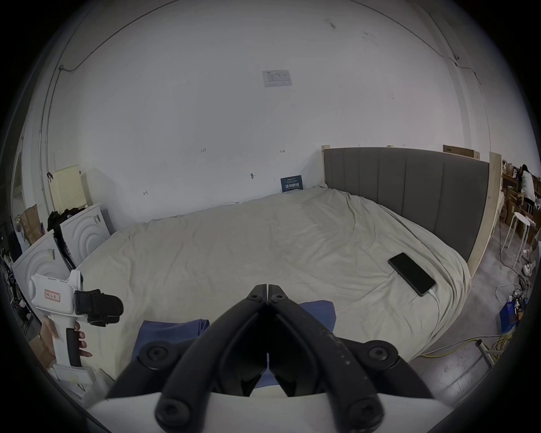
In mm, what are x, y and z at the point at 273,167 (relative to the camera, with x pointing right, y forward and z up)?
(19, 1231, 390)

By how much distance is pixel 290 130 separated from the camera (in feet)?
3.747

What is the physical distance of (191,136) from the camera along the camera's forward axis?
104.9cm

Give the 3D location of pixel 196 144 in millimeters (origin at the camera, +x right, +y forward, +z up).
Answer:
(-581, 1080, 563)

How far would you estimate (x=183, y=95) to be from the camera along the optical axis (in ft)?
2.981

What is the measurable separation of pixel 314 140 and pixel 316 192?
480 mm

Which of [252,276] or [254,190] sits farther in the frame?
[254,190]

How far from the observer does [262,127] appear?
1.110 m

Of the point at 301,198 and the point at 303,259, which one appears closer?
the point at 303,259

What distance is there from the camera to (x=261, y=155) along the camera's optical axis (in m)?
1.186

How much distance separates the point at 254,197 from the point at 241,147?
1.346 ft

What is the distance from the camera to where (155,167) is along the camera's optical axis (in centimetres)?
107.7

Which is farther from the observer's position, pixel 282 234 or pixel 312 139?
pixel 312 139

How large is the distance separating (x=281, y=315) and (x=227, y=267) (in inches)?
17.98

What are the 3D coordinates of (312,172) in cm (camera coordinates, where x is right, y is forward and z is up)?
(34.7, 128.3, 37.3)

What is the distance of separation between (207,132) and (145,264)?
3.304ft

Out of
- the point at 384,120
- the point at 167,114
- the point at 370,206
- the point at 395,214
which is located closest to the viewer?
the point at 395,214

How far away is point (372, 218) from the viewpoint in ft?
1.862

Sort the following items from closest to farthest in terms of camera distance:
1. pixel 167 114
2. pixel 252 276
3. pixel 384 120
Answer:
pixel 252 276 < pixel 167 114 < pixel 384 120

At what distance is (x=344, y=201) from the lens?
80.8 cm

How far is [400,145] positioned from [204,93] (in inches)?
79.10

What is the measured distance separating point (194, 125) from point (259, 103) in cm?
52.8

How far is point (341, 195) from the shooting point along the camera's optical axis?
86.9 cm
